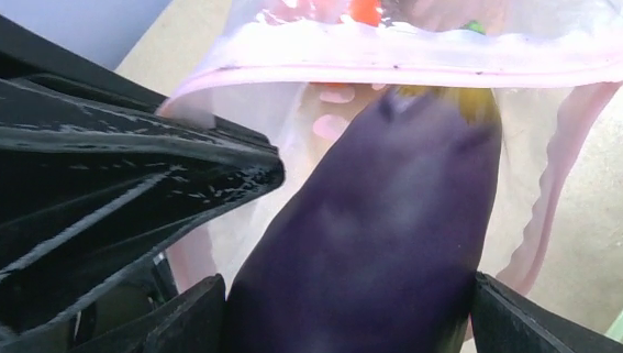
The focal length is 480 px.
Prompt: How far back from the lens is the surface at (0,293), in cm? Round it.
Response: 11

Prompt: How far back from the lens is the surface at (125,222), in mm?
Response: 127

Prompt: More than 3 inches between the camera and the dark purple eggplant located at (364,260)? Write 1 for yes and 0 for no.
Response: 1

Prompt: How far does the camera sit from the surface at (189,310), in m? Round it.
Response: 0.11

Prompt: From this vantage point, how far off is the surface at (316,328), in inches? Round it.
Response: 5

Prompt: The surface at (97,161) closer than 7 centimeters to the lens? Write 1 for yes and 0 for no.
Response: 0

